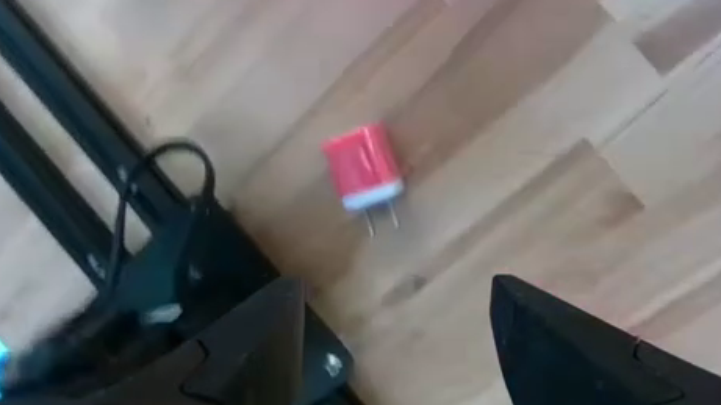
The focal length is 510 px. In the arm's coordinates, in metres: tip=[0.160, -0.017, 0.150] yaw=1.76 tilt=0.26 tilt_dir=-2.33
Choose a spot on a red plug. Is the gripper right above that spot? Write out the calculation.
Red plug: at (363, 169)
Where the gripper would land: (412, 207)
Gap right in the image ≈ -0.022 m
Gap up in the image ≈ 0.020 m
Image right, in the arm's axes = (cos(yaw), sin(yaw)) = (cos(1.76), sin(1.76)) = (-0.188, 0.982)
Image up, in the arm's axes = (-sin(yaw), cos(yaw)) = (-0.982, -0.188)
Move = gap right · image right + gap up · image up = -0.022 · (-0.188, 0.982) + 0.020 · (-0.982, -0.188) = (-0.016, -0.025) m
Goal = tip + move = (0.160, -0.017) + (-0.016, -0.025) = (0.144, -0.042) m
Length of the move = √((-0.016)² + (-0.025)²) = 0.030 m
Lined up (within 0.02 m)? 0.030 ≥ 0.02, so no
